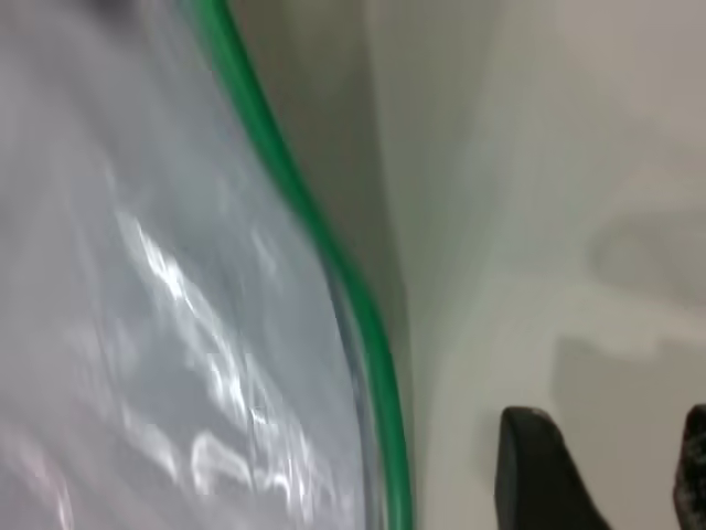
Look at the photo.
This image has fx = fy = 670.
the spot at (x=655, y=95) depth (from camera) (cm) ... 21.9
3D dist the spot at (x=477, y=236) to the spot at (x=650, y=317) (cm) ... 6.2
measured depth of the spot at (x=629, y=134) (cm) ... 22.2
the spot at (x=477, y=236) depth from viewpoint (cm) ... 23.8
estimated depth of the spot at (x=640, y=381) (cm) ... 22.4
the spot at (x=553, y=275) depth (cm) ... 23.1
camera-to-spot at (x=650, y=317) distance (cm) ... 22.2
